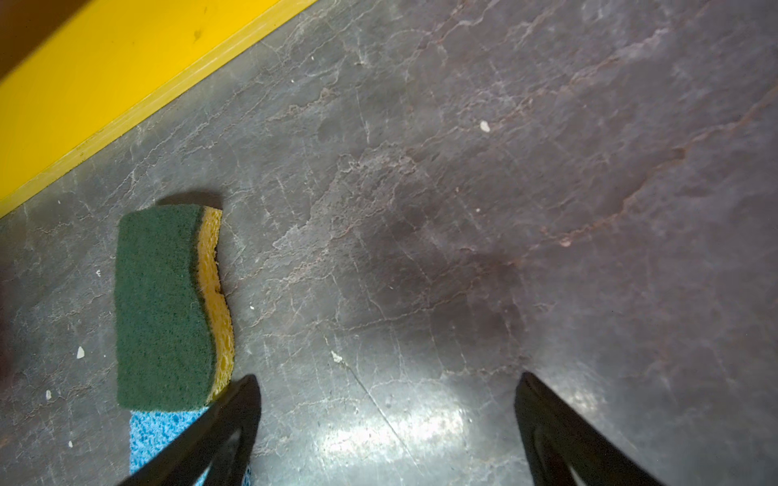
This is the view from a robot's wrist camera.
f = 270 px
For alignment with the scourer at [160, 307], what lateral step should the arm take? Report lengths in cm. Round it.
left 13
Is the scourer at [160, 307] still farther away than 9 cm along the line the tool tip is pointing? Return a boolean.
false
